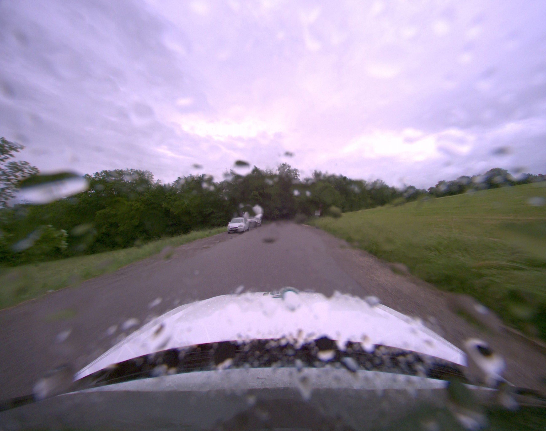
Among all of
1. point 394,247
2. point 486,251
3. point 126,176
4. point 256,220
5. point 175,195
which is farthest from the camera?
point 126,176

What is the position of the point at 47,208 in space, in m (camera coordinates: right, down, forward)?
(-58.03, -1.39, 51.70)

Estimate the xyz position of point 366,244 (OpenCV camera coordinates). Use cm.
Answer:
(441, 144, 1007)

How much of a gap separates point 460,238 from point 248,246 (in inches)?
312

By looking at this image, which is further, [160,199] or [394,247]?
[160,199]

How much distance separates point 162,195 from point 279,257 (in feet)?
174

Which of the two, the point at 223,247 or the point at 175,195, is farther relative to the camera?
the point at 175,195

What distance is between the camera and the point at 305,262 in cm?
628

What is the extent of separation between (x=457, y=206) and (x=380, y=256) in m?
16.7

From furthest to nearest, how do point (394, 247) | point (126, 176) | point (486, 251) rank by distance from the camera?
point (126, 176) > point (394, 247) > point (486, 251)

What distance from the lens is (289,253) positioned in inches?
302

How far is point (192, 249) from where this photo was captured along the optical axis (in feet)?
31.8

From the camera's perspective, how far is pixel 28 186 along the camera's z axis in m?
7.64

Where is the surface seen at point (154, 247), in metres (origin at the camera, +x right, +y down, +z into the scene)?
(-6.25, 1.68, 10.44)

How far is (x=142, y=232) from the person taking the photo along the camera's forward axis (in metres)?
52.0

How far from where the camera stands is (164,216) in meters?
52.3

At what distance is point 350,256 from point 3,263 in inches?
3459

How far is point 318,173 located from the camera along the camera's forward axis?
67204mm

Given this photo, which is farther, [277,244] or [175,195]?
[175,195]

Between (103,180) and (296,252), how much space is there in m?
65.6

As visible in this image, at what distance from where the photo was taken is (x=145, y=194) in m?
55.1

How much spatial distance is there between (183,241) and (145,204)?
1957 inches

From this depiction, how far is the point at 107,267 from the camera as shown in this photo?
697cm
